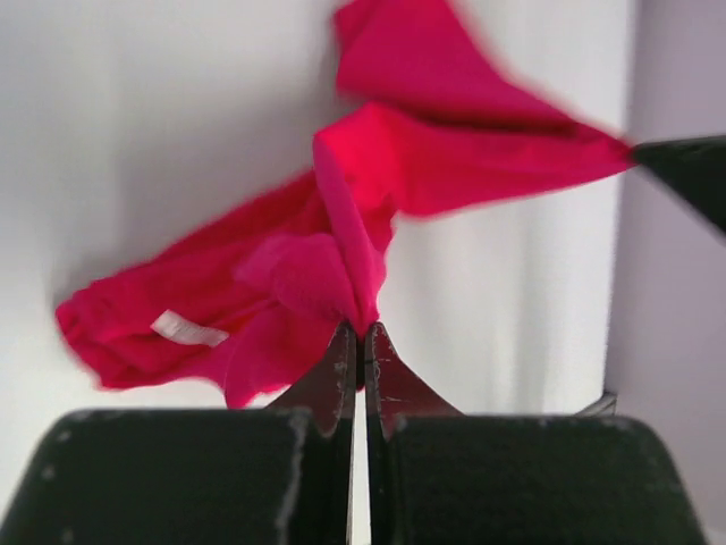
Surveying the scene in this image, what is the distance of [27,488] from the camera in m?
0.031

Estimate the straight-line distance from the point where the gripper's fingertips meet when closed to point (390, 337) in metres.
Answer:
0.335

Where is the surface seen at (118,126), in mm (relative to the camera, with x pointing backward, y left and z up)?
(-300, 170, 102)

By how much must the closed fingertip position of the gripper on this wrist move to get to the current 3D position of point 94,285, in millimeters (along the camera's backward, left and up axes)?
(-143, 179, 11)

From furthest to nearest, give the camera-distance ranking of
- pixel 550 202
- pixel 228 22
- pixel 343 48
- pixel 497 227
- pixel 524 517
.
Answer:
pixel 550 202
pixel 497 227
pixel 343 48
pixel 228 22
pixel 524 517

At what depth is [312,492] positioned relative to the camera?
1.84 inches

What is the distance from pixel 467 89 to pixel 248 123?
17.2 cm

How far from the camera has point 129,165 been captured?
307 millimetres

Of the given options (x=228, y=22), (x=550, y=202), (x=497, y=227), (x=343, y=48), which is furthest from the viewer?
(x=550, y=202)

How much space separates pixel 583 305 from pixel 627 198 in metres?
0.205

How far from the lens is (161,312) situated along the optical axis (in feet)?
0.995

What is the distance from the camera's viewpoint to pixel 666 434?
77.6cm

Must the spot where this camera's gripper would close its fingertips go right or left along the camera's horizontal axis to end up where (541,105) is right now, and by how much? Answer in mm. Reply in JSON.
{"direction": "right", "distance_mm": 117}

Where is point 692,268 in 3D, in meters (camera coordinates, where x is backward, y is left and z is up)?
(-0.703, -0.522, 0.012)

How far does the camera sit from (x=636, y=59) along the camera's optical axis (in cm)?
72.1

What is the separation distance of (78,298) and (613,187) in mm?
774

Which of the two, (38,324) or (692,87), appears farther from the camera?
(692,87)

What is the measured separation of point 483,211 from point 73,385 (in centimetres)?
45.0

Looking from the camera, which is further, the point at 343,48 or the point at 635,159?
the point at 343,48

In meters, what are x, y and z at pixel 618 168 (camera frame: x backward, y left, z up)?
(-0.283, -0.162, 0.069)

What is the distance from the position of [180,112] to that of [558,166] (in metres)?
0.268

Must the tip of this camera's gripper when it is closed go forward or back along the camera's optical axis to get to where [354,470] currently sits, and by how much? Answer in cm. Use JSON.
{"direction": "back", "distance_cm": 8.2}

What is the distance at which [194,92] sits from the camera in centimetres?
32.7

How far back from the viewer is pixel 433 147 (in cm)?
33.2

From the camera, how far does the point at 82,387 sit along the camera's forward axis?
1.006 ft

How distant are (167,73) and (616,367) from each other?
2.806 ft
